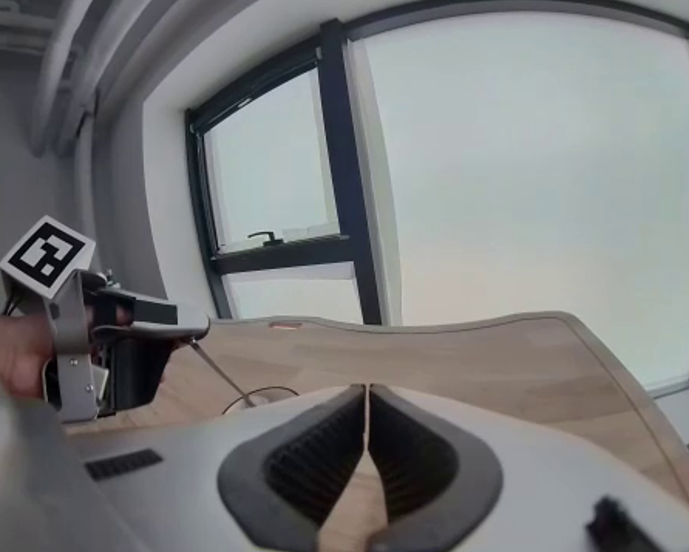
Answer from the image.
<question>Find the distance between the spot at pixel x=210, y=79 and the camera.</question>
<answer>85.6 cm.</answer>
<question>Please estimate how far the spot at pixel x=369, y=170 lies from the spot at pixel x=499, y=224.</question>
<answer>48.9 cm.</answer>
<question>Given the spot at pixel x=181, y=376 and the spot at pixel x=512, y=362, return the one farther from the camera.</question>
<answer>The spot at pixel x=181, y=376.</answer>
<question>The spot at pixel x=448, y=333 or the spot at pixel x=369, y=170: which one is farther away from the camera?</question>
<answer>The spot at pixel x=369, y=170.</answer>
<question>What's the z-distance of the spot at pixel x=499, y=224 from the camera?</question>
<answer>68.4 cm.</answer>
<question>distance the spot at pixel x=448, y=333 and the spot at pixel x=210, y=79</question>
<answer>143.2 cm.</answer>
